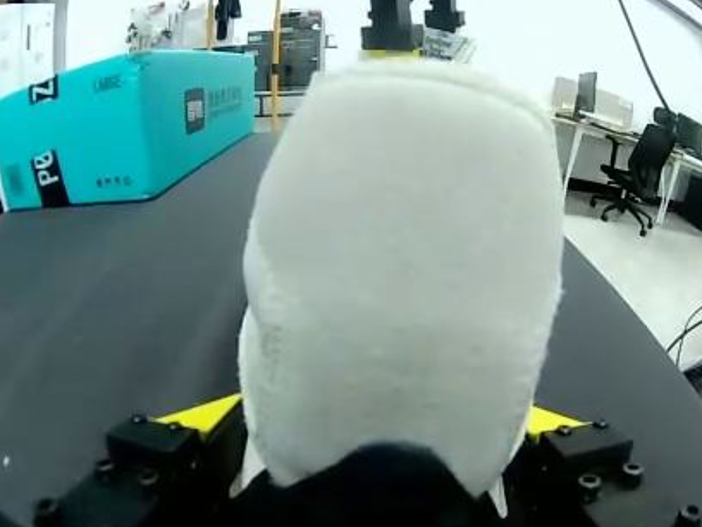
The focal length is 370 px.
How far back from the lens is the teal box @ column 136, row 121? Tell me briefly.
Looks like 0.29 meters.
camera to pixel column 663, row 216 distance pls
Tell me briefly.
I'd say 2.48 meters.
Please give distance of the teal box @ column 136, row 121 from pixel column 73, row 205. Tell me briefly.
Around 0.14 meters.
Checking: how far is pixel column 153, row 431 from my camera right now? Tell me briefly.
Depth: 0.07 meters.
Range to pixel column 160, row 9? Tell me briefly.
That's 2.35 meters.
I'm wondering how far pixel column 160, row 9 is from pixel column 621, row 61. Tell me briefly.
It comes to 4.40 meters.
How far apart are pixel column 153, row 431 and pixel column 541, row 40 in real space, point to point? Tell me briefly.
It's about 3.57 meters.
